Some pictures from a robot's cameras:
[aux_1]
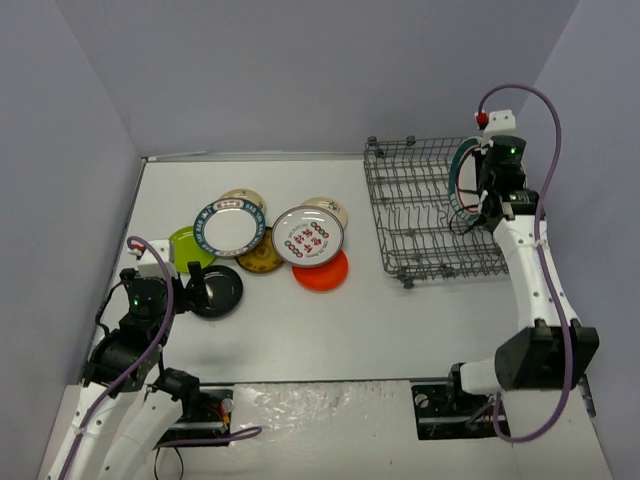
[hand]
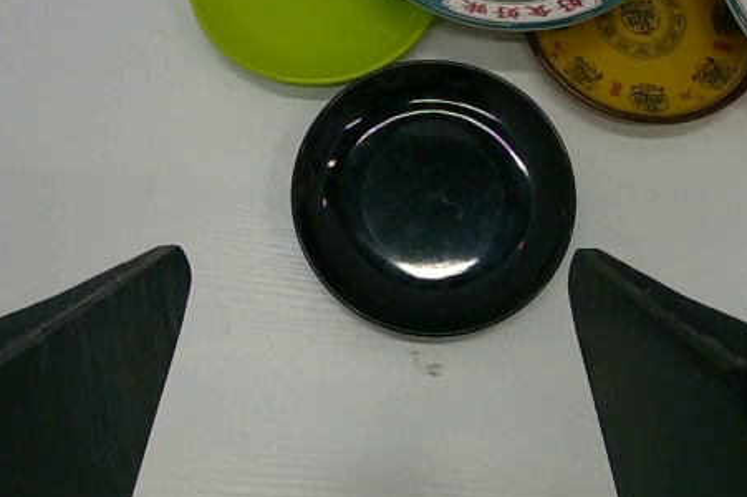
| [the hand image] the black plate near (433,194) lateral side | Right |
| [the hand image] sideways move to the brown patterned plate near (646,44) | 14.8 cm to the right |
